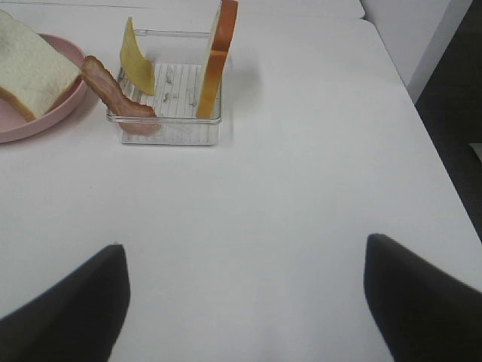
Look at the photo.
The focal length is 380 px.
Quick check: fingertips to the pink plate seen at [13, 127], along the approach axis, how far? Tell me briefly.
Looks like 32.3 centimeters.

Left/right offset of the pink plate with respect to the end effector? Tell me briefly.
Approximately 25.1 centimeters left.

